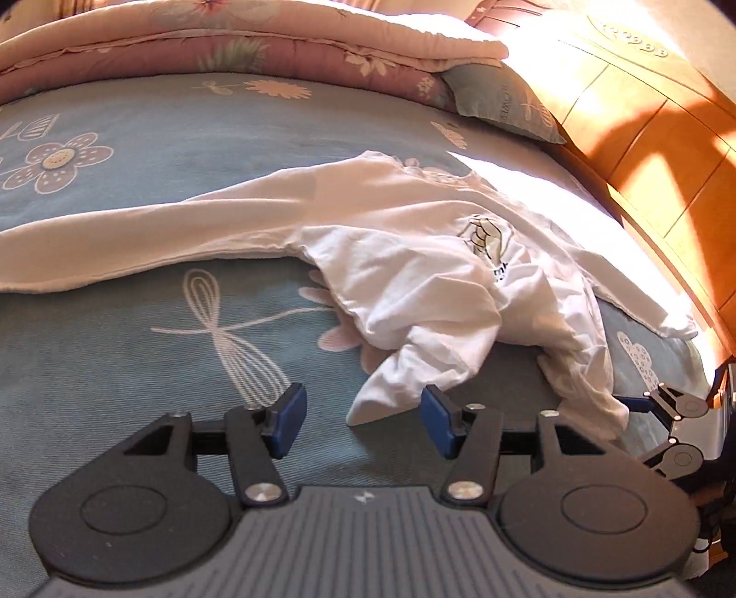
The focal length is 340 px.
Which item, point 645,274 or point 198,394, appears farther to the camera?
point 645,274

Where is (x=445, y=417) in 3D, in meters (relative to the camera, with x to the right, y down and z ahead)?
(0.027, 0.035, 0.109)

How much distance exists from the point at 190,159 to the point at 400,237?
278mm

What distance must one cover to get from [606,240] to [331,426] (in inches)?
28.92

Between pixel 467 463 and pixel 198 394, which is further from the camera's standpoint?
pixel 198 394

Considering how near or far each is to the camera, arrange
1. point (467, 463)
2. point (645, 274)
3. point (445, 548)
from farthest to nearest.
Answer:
point (645, 274) > point (467, 463) > point (445, 548)

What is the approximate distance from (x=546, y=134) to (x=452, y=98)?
332 mm

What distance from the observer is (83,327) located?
0.603ft

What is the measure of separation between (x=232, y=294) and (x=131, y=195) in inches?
7.04

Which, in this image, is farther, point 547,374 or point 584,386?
point 547,374

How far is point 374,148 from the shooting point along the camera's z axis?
0.498 meters

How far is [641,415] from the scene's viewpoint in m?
0.304

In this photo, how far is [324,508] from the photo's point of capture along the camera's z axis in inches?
2.13

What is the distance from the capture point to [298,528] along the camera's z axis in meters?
0.049

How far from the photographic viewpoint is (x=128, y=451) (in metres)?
0.065

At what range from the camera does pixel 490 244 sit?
0.371 meters

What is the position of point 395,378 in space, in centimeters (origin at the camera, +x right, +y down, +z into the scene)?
(1.8, 3.8, 19.2)

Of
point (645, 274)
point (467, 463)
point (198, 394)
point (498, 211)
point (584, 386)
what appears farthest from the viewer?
point (645, 274)

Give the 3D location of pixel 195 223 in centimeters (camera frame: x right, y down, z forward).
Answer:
(-13.4, -7.0, 24.4)

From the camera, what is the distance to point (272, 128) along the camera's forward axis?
1.486 ft

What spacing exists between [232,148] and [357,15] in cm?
61.2

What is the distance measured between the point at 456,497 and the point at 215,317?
0.212 metres

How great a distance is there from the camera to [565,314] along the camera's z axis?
0.908 ft
